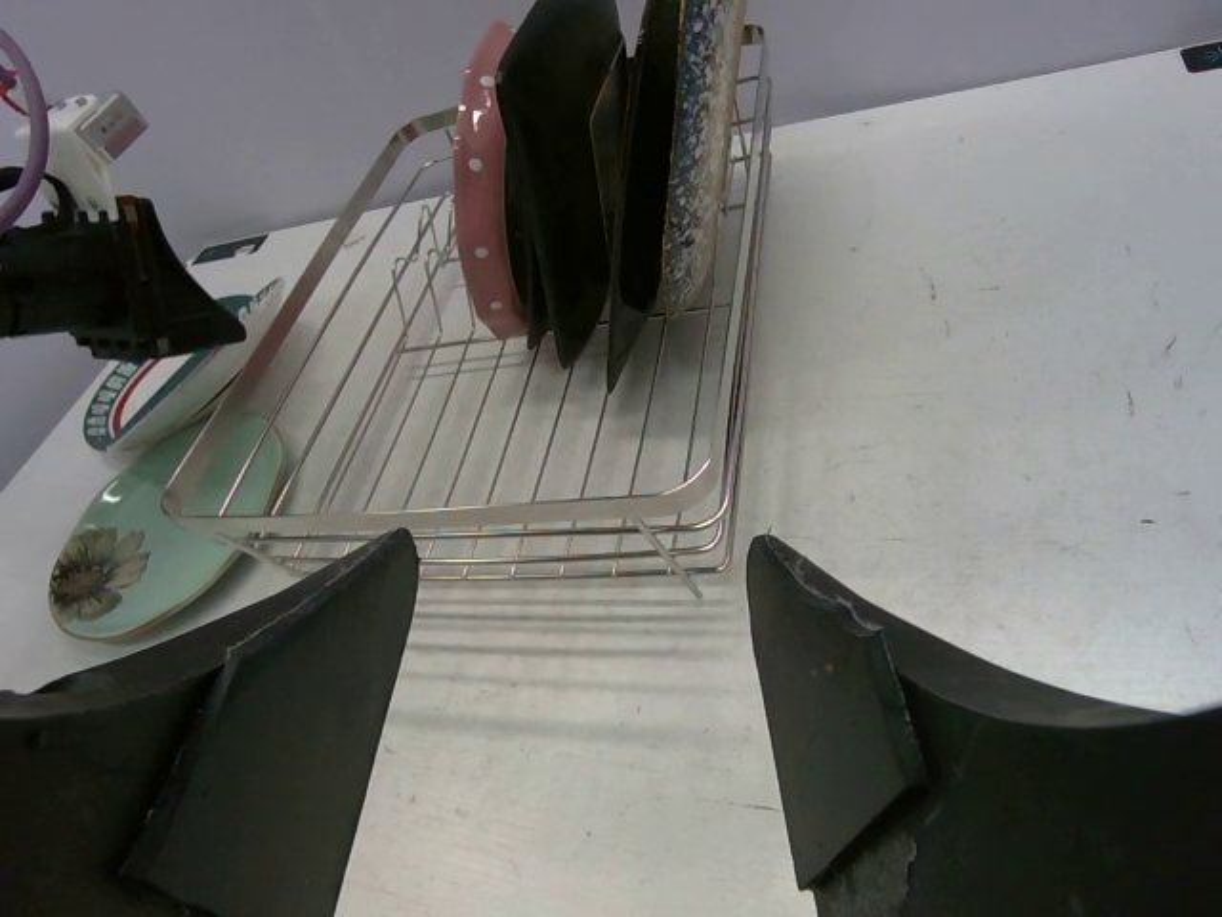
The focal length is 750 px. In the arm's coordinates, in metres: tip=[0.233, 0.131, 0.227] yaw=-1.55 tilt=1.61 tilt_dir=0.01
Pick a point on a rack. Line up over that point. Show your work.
Rack: at (434, 428)
Going straight down, the gripper lands at: (784, 844)
Gap right in the image ≈ -0.207 m
Gap up in the image ≈ 0.291 m
Image right, in the arm's axes = (cos(yaw), sin(yaw)) = (cos(-1.55), sin(-1.55)) = (0.021, -1.000)
Image up, in the arm's axes = (-sin(yaw), cos(yaw)) = (1.000, 0.021)
Move = gap right * image right + gap up * image up = -0.207 * (0.021, -1.000) + 0.291 * (1.000, 0.021) = (0.287, 0.213) m
Goal = tip + move = (0.233, 0.131) + (0.287, 0.213) = (0.520, 0.344) m
Length of the move = sqrt(0.287^2 + 0.213^2) = 0.357 m
Lined up before moving (within 0.02 m)? 0.357 >= 0.02, so no
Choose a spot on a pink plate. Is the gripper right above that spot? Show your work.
Pink plate: at (482, 132)
Going straight down, the gripper lands at: (784, 844)
Gap right in the image ≈ -0.083 m
Gap up in the image ≈ 0.318 m
Image right, in the arm's axes = (cos(yaw), sin(yaw)) = (cos(-1.55), sin(-1.55)) = (0.021, -1.000)
Image up, in the arm's axes = (-sin(yaw), cos(yaw)) = (1.000, 0.021)
Move = gap right * image right + gap up * image up = -0.083 * (0.021, -1.000) + 0.318 * (1.000, 0.021) = (0.316, 0.090) m
Goal = tip + move = (0.233, 0.131) + (0.316, 0.090) = (0.549, 0.221) m
Length of the move = sqrt(0.316^2 + 0.090^2) = 0.329 m
Lined up (within 0.02 m)? 0.329 >= 0.02, so no
